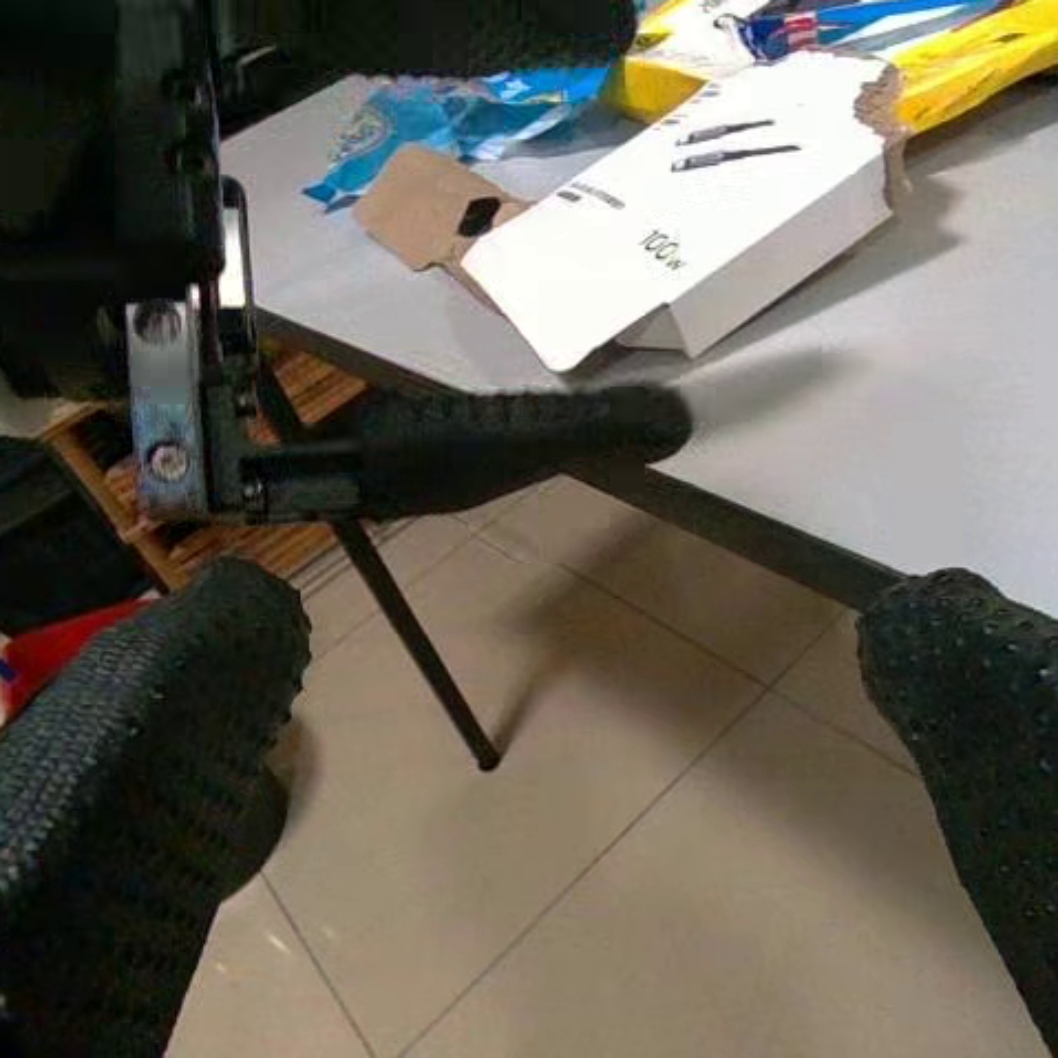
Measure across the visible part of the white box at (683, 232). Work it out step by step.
Actual span ≈ 11.5 cm
Edge pixels: (529, 337), (895, 89)
Span in the image = sqrt((895 - 529)^2 + (337 - 89)^2) = 442 px
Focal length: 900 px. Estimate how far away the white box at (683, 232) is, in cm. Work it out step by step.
Distance = focal length * actual span / span in the image = 900 * 11.5 / 442 = 23.4 cm
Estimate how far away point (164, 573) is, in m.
1.25
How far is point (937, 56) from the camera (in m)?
0.26
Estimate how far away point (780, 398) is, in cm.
20.8
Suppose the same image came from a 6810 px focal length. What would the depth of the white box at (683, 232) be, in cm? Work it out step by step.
Distance = focal length * actual span / span in the image = 6810 * 11.5 / 442 = 177.2 cm
